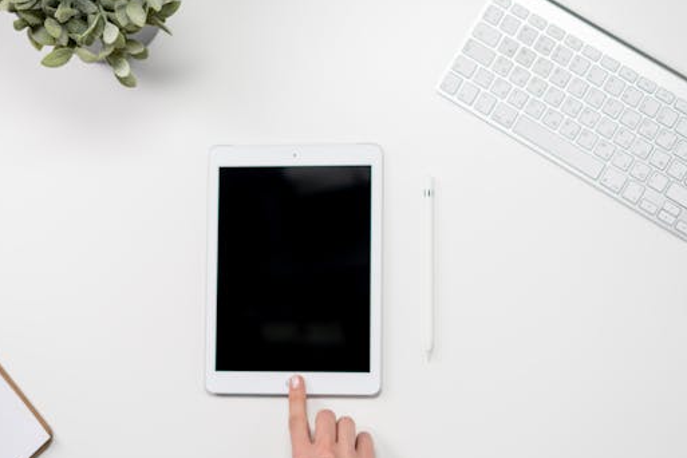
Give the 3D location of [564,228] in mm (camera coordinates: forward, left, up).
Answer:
(834, -254, 0)

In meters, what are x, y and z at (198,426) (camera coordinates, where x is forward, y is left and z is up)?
(0.81, 0.17, -0.23)

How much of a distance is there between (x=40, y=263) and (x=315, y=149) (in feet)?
1.18

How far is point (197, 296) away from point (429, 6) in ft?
1.45

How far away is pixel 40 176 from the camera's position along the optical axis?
0.85 m

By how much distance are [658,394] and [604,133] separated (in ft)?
0.99

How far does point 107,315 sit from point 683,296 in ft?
2.20

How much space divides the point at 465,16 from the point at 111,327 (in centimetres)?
56

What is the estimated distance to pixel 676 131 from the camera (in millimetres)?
842

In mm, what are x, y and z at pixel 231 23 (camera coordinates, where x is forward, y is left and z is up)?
(859, 137, 249)

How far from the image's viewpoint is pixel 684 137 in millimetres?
840

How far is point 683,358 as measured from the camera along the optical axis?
0.82m

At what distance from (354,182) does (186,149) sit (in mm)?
206

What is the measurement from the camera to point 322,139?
844 mm

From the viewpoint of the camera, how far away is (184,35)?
2.81ft

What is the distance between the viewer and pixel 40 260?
84 cm

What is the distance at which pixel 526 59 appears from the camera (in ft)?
2.80

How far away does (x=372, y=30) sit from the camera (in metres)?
0.86
